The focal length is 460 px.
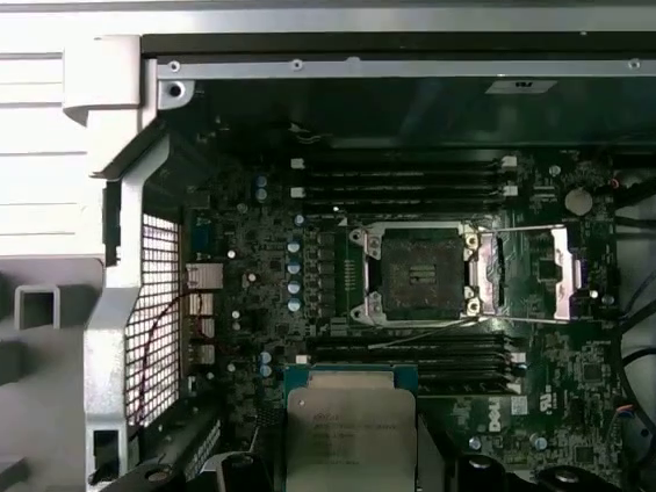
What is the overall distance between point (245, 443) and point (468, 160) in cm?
25.8

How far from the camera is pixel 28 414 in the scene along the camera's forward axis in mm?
337

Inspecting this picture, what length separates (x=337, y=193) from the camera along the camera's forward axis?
332mm

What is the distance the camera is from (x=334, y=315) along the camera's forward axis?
32.7 centimetres

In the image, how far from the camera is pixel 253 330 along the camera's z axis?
32.6 centimetres

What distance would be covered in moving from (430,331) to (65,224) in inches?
11.26

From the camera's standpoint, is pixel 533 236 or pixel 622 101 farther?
pixel 533 236

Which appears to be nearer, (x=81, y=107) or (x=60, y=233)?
(x=81, y=107)

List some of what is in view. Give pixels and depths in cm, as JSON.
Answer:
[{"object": "cpu", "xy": [348, 439], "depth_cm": 15.1}, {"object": "black socket", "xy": [418, 274], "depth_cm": 33.0}]

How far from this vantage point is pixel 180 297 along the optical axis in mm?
291

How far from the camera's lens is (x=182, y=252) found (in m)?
0.299

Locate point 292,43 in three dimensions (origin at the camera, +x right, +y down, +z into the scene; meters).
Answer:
(-0.014, -0.081, 0.184)

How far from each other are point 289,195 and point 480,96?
148 millimetres

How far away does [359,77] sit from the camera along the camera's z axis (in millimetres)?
186

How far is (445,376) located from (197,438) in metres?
0.171

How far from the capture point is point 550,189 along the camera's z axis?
1.103 ft

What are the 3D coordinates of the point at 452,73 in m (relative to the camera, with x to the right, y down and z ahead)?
(0.050, -0.069, 0.185)
